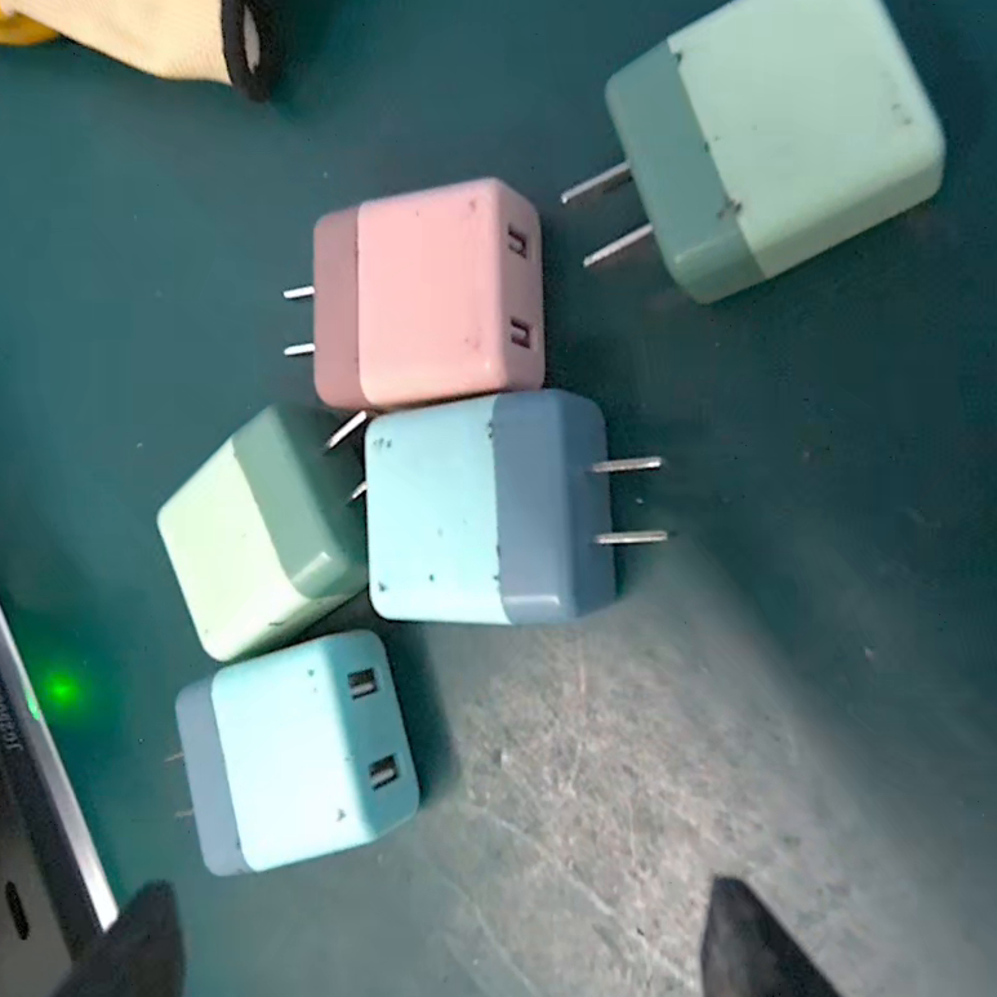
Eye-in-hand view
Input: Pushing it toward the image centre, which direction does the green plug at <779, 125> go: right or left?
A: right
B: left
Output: B: left
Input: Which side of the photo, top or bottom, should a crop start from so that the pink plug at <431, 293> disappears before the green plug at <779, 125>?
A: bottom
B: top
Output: A: bottom
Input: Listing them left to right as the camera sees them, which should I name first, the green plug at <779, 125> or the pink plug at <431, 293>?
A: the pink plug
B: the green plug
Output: A: the pink plug
